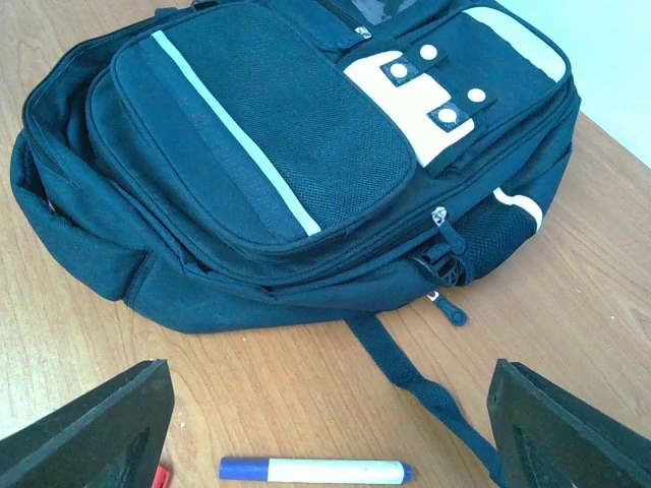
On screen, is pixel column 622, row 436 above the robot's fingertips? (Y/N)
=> N
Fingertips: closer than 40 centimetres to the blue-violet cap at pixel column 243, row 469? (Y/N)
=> Y
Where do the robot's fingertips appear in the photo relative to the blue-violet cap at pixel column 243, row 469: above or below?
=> above
